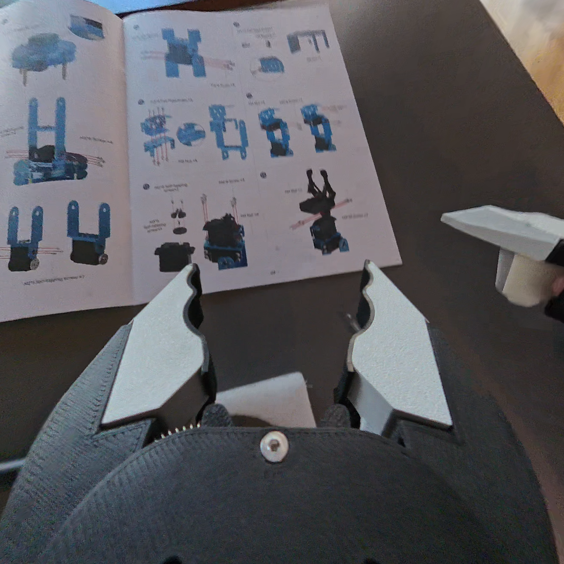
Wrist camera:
Depth of point (316, 41) minus depth of point (181, 466)? [centimetres] Write numbers in words.
nineteen centimetres

camera distance: point (1, 264) less than the dark table at (427, 122)? Reply YES or NO.
YES

I need to know: is the open instruction booklet at (189, 146) over 10 centimetres from the camera? Reply YES or NO.
YES

Hey, which is nearer the camera, point (537, 296) or point (80, 395)?
point (80, 395)

i need the depth for point (496, 98)
[centimetres] Write numbers in words.
twenty-three centimetres

How far does point (432, 5) lie from the point of view of this shot? [centimetres] Write numbers in words.
twenty-six centimetres

So how far is the dark table at (427, 122) from the open instruction booklet at (189, 146)? [centimetres] Write numbers in words.
twenty-two centimetres

